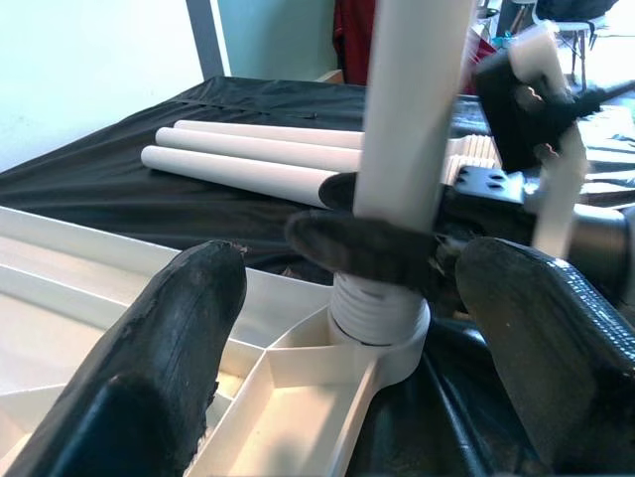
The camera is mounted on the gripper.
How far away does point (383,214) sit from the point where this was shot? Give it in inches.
6.6 in
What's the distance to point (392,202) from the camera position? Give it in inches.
6.4 in
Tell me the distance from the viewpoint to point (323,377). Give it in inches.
7.8 in
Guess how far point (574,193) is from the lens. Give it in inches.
5.4 in
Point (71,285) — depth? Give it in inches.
10.4 in
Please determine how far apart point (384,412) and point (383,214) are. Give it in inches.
3.8 in
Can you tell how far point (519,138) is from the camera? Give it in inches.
5.1 in
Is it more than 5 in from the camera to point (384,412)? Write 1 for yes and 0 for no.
1
